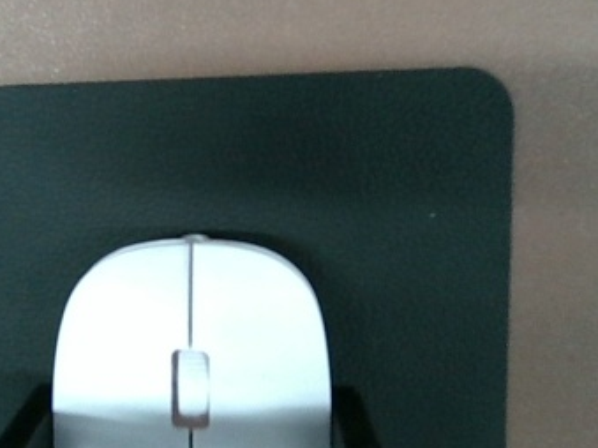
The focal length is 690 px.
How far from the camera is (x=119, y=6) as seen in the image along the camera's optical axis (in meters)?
0.144

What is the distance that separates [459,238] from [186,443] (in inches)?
2.94

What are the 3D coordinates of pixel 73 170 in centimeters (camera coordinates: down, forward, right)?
(-1.2, 14.9, -5.1)

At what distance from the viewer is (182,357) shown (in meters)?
0.135

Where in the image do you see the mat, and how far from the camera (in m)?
(410, 212), 0.157 m

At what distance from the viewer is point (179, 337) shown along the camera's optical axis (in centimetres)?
13.5

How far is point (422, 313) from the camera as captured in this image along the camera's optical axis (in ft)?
0.532

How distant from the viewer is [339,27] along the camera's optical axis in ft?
0.486

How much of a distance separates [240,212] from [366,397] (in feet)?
0.175

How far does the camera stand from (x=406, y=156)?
0.507ft

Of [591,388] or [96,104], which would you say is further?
[591,388]

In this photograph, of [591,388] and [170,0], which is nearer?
[170,0]

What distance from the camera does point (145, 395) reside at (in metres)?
0.135

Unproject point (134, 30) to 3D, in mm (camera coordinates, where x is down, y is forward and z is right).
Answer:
(-42, 145, -36)

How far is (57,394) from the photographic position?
0.442 feet

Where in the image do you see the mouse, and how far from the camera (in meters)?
[191, 415], 0.136 meters

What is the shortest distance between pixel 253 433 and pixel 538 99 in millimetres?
94

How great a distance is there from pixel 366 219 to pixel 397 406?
46mm
